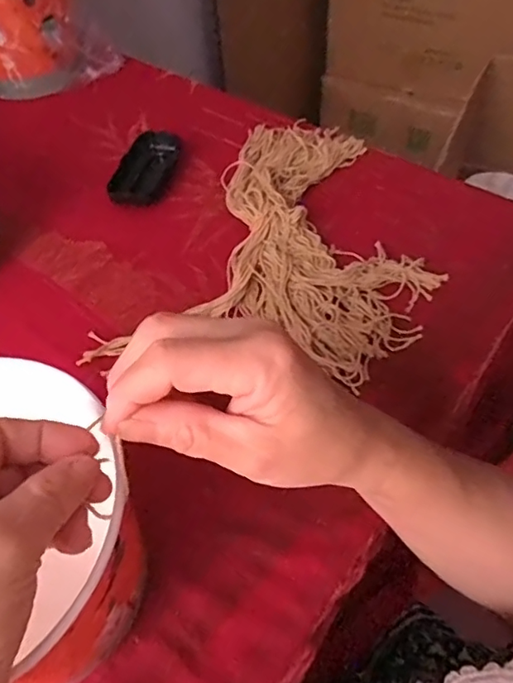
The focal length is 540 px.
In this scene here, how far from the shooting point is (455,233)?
63.1cm

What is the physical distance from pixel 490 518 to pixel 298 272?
0.856 feet

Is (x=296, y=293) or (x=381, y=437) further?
(x=296, y=293)

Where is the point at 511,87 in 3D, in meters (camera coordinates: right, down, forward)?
(0.462, -0.460, 0.982)

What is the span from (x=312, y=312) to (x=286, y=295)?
28 mm

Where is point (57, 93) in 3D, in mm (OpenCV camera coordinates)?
(-268, -334, 730)

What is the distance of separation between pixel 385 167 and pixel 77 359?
39.5 cm

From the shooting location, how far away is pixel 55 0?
2.166ft

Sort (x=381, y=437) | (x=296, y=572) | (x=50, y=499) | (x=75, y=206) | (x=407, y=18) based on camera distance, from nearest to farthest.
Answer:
(x=50, y=499)
(x=381, y=437)
(x=296, y=572)
(x=75, y=206)
(x=407, y=18)

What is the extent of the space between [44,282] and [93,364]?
0.385ft

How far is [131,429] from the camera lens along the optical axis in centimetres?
22.4

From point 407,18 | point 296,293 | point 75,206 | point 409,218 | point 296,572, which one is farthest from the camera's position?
point 407,18

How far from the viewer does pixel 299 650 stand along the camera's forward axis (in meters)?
0.332

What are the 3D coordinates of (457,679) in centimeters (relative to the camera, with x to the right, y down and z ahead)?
(10.7, 18.0, 28.9)

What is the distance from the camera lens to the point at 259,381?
219 mm

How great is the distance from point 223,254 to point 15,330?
203 millimetres

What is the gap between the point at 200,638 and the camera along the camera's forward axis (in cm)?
33.0

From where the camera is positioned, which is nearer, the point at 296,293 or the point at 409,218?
the point at 296,293

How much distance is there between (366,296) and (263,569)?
24.8cm

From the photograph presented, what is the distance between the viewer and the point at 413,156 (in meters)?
1.487

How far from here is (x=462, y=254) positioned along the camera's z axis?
2.119ft

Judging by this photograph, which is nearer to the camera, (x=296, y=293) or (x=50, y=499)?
(x=50, y=499)

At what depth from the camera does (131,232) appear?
21.66 inches
